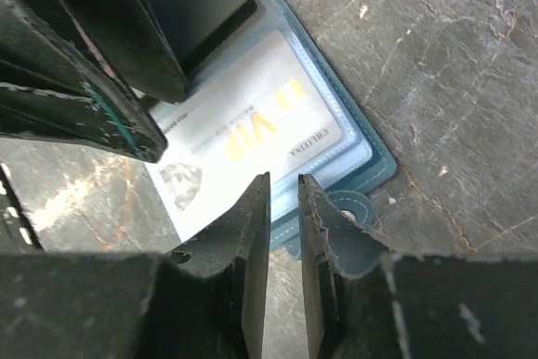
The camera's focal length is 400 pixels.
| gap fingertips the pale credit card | 0.04 metres. |
